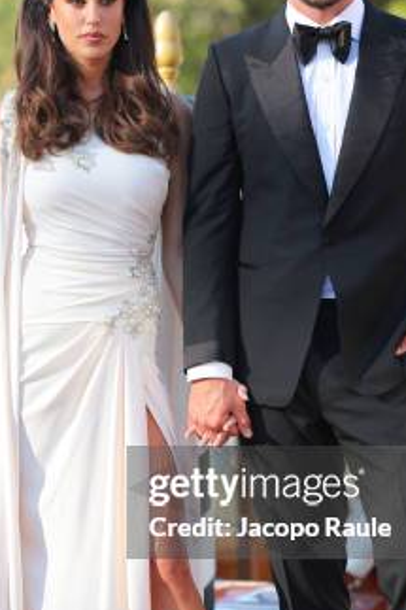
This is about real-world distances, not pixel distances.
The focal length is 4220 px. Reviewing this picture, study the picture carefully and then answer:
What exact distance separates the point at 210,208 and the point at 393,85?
1.28 feet

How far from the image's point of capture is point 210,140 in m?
7.38

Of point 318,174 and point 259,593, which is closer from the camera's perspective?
point 318,174

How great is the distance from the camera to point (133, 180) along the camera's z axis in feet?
24.6

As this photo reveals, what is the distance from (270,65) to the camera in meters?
7.34

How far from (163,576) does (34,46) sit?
0.98 meters

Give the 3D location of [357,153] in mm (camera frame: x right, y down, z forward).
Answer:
(265, -258, 7210)

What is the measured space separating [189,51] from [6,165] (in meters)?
37.4

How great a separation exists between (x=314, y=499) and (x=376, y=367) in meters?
0.29

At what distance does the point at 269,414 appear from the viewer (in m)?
7.33

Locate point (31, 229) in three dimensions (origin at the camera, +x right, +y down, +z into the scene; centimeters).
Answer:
(-31, -14, 764)

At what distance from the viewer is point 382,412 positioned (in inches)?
285

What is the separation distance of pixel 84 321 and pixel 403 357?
0.65 metres

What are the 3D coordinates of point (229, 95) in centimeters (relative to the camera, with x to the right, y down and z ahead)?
(5, -37, 740)

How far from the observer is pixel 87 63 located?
7599 millimetres

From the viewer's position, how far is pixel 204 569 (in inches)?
312

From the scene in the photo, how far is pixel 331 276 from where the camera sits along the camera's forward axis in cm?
721

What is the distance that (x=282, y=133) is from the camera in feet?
23.9

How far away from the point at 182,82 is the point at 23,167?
35599 millimetres

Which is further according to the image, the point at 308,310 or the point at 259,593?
the point at 259,593
